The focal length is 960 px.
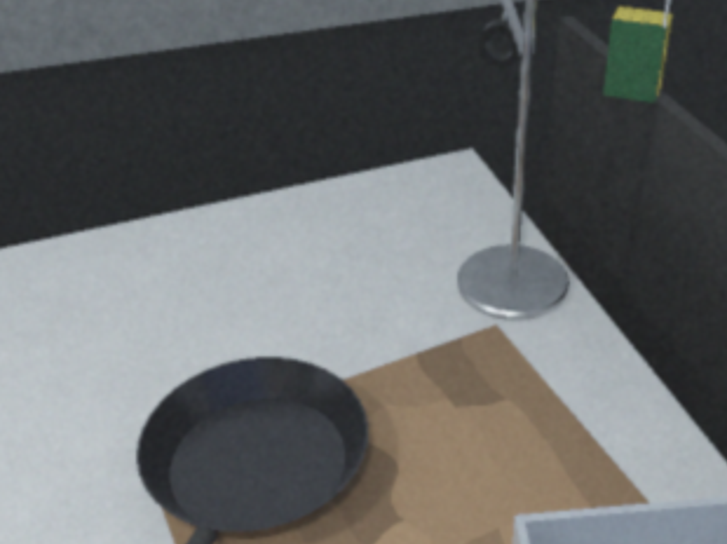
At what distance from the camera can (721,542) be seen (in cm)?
90.7

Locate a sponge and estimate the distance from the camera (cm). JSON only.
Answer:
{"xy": [636, 55], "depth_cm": 99.5}

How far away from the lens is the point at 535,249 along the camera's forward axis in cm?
128.0

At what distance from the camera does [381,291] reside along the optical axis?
49.17 inches

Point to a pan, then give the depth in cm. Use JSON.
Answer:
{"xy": [240, 465], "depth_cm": 102.8}

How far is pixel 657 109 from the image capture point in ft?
4.04

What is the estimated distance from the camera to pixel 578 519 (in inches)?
34.22

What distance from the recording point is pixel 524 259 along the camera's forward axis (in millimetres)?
1266
